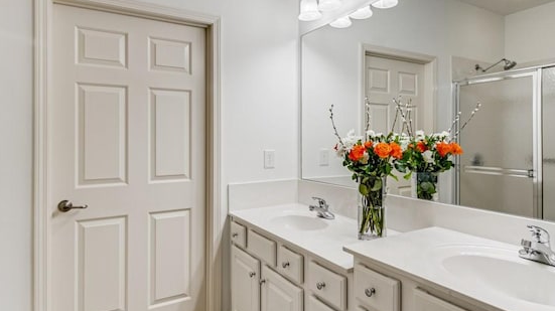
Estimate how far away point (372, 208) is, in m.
1.591
